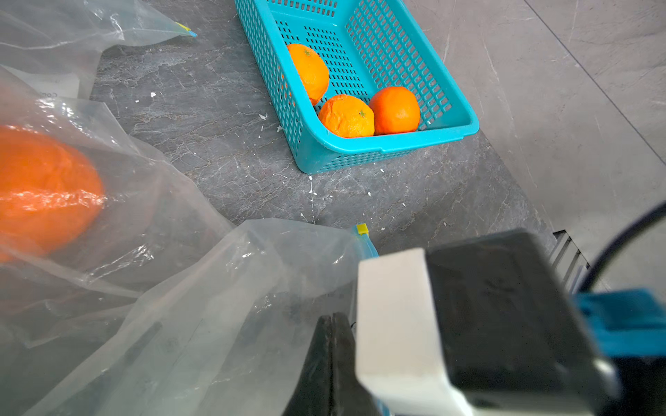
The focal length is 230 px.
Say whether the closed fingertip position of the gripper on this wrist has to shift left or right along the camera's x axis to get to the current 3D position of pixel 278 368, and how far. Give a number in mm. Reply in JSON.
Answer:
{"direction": "left", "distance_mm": 46}

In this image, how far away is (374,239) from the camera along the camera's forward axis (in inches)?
11.42

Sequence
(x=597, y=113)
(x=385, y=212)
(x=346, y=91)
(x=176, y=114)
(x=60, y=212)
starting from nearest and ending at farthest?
(x=60, y=212) → (x=176, y=114) → (x=385, y=212) → (x=346, y=91) → (x=597, y=113)

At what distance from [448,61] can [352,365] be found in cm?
74.4

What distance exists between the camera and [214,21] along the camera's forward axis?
1.054 ft

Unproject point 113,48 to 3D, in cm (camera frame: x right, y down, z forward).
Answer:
(-23.0, -14.8, 24.4)

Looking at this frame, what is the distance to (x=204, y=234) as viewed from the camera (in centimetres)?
20.9

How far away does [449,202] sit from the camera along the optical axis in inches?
15.20

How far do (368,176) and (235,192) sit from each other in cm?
17.7

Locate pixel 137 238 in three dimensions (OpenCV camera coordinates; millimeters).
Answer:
(-156, 30, 186)

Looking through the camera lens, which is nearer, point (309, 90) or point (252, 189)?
point (252, 189)

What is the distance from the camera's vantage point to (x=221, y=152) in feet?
0.82

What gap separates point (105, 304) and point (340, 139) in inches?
7.95

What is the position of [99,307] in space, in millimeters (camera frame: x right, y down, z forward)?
(-162, 72, 163)

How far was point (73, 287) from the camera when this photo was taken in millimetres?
160

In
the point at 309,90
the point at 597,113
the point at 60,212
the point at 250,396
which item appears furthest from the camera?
the point at 597,113

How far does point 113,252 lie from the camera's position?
0.576 ft

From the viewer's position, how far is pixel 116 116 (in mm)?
218

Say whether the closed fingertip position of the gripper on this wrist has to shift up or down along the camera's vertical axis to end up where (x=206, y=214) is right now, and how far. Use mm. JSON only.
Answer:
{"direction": "up", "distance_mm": 37}

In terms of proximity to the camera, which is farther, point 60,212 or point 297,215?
point 297,215

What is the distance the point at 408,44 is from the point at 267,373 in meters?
0.43

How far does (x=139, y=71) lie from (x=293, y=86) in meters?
0.19

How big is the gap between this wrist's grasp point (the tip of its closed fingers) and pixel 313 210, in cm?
17.9

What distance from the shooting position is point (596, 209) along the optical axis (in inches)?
18.92

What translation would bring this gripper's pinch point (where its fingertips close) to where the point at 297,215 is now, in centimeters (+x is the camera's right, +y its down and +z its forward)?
(-3.8, -3.3, 16.3)

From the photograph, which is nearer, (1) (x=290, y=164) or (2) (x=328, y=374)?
(2) (x=328, y=374)

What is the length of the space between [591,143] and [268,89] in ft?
2.03
